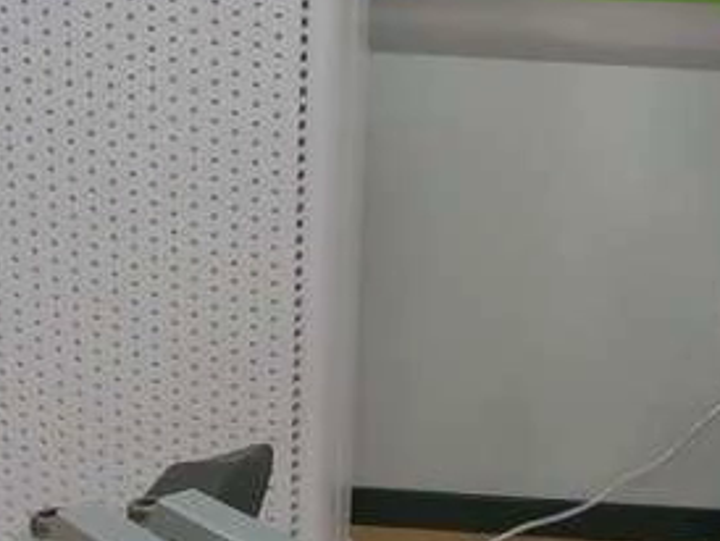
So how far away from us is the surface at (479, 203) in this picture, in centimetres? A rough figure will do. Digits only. 139
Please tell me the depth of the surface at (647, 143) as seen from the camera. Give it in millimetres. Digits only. 1340
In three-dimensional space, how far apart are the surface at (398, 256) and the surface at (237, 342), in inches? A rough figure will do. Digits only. 21
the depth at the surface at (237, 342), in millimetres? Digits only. 915
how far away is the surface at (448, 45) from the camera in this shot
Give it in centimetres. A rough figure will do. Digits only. 134
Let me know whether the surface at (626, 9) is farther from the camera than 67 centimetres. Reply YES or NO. YES.
